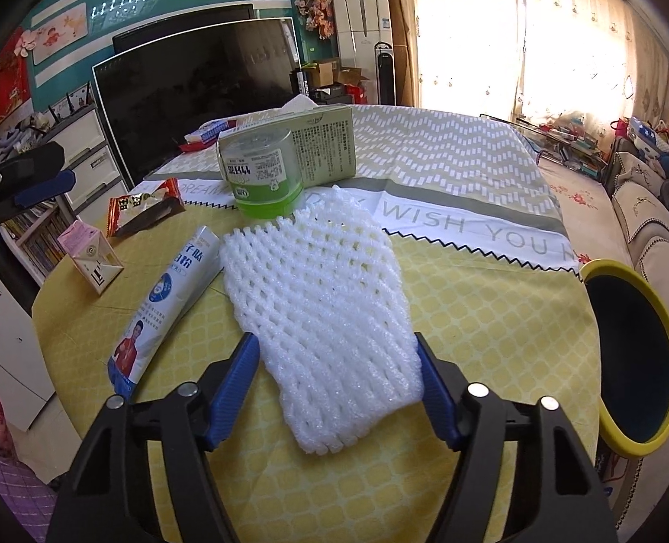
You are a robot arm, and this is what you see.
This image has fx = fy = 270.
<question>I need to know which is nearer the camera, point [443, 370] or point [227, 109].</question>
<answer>point [443, 370]</answer>
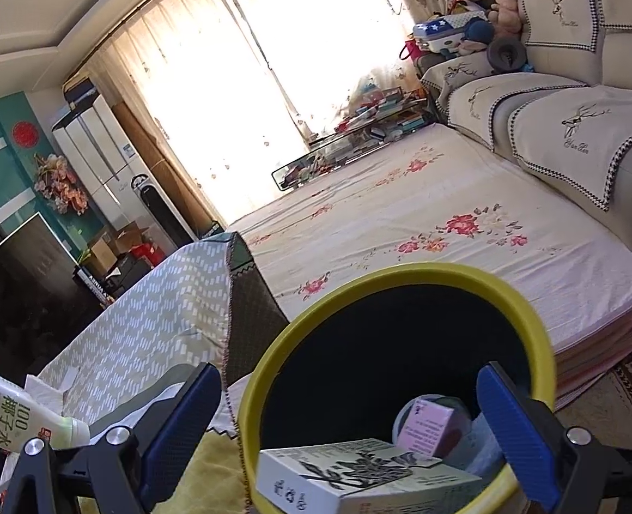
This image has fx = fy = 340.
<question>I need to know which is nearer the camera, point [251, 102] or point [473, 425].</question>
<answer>point [473, 425]</answer>
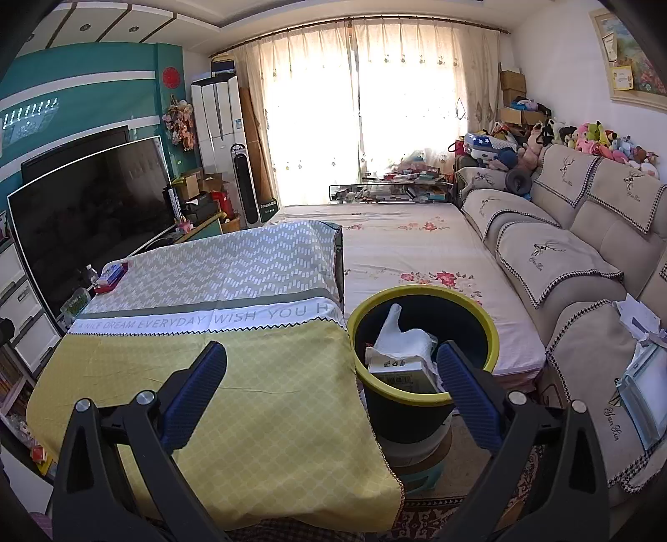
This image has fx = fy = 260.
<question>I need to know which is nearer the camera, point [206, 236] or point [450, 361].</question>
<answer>point [450, 361]</answer>
